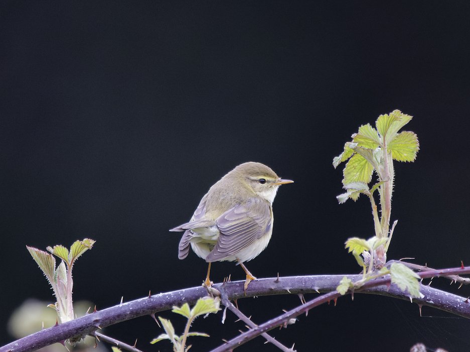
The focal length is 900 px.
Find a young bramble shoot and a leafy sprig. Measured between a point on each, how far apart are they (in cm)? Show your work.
Young bramble shoot: pixel (362, 174), depth ≈ 62.9 cm
Leafy sprig: pixel (61, 273), depth ≈ 57.5 cm
Difference across the image ≈ 21.1 cm
Depth difference = 62.9 − 57.5 = 5.4 cm
Straight-line distance = √(difference across the image² + depth difference²) = √(21.1² + 5.4²) = 21.8 cm
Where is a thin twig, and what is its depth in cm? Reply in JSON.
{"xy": [254, 325], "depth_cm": 50.0}
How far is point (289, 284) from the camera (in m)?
0.558
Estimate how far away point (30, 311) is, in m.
0.677
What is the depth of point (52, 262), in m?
0.570
